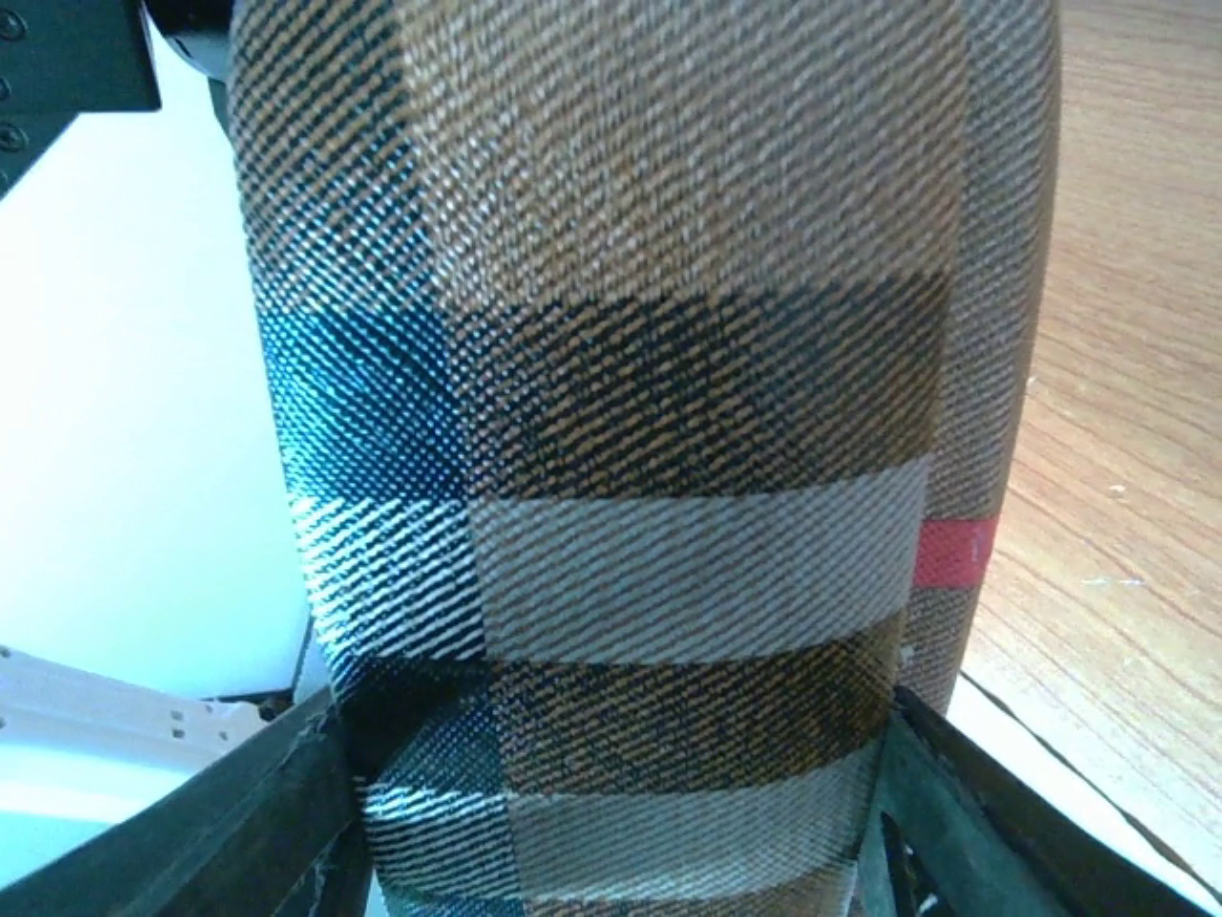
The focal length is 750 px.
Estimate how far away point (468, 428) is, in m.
0.062
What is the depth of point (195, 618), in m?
0.735
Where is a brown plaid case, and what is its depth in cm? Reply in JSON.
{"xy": [646, 295], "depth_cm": 5.8}
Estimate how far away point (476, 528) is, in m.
0.065
